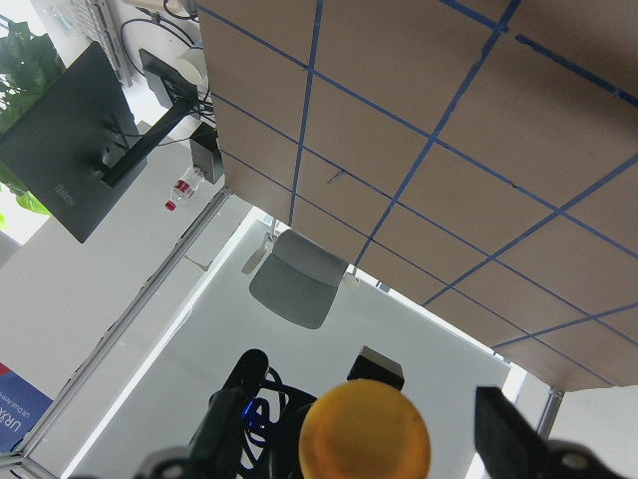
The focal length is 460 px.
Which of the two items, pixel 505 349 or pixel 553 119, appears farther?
pixel 505 349

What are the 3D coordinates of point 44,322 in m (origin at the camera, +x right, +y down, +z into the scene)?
(-1.393, 0.419, 2.328)

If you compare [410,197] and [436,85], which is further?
[410,197]

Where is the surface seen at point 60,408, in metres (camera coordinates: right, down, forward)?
(-0.677, 0.439, 1.200)

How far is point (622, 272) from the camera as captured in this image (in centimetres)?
80.6

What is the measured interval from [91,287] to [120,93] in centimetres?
158.2

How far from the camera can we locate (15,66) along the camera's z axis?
244.9cm

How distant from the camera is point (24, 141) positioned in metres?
0.905

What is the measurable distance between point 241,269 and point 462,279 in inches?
61.78

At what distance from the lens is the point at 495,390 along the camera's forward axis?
14.3cm

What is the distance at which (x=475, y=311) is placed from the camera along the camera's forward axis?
4.136 feet

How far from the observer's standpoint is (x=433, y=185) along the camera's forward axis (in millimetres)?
886

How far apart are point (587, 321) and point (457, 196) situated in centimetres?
42.6

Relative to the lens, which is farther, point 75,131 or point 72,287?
point 72,287

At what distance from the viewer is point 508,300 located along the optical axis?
1.108 metres

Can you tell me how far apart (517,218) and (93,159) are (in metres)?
0.983

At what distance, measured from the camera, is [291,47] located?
2.556ft

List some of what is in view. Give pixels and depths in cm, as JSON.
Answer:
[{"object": "cap", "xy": [365, 435], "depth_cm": 16.8}]
